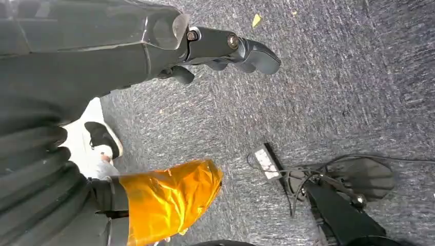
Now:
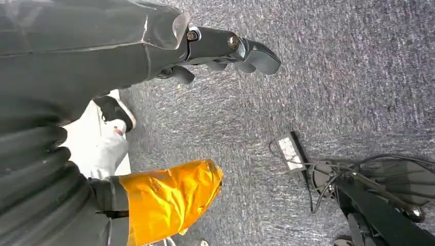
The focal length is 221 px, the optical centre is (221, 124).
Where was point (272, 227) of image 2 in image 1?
[260, 238]
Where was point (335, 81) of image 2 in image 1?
[297, 94]
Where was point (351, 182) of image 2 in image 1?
[320, 183]
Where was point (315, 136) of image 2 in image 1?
[287, 145]
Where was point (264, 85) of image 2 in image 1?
[237, 103]
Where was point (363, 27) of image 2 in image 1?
[313, 46]
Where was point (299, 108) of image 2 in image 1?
[270, 121]
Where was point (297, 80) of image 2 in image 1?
[264, 95]
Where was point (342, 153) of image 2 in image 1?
[311, 158]
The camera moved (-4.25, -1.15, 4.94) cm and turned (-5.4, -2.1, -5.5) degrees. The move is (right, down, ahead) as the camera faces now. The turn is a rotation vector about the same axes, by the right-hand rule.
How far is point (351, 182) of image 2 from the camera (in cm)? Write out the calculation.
Match in image 1: (320, 183)
Lens distortion: small
Without the rotation = (320, 183) rotated by (5.4, 2.1, 5.5) degrees = (322, 171)
Parallax in x = 322 − 351 = -29 px
Pixels from centre = 322 − 221 = 101 px
Depth = (focal length × move right − pixels from centre × move ahead) / parallax = (221 × (-4.25) − 101 × 4.94) / (-29) = (-939.25 − 498.94) / (-29) = -1438.19 / (-29) = 49.6 cm
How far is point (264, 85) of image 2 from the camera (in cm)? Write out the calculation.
Match in image 1: (237, 103)
Lens distortion: small
Without the rotation = (237, 103) rotated by (5.4, 2.1, 5.5) degrees = (248, 84)
Parallax in x = 248 − 264 = -16 px
Pixels from centre = 248 − 221 = 27 px
Depth = (focal length × move right − pixels from centre × move ahead) / parallax = (221 × (-4.25) − 27 × 4.94) / (-16) = (-939.25 − 133.38) / (-16) = -1072.63 / (-16) = 67.0 cm
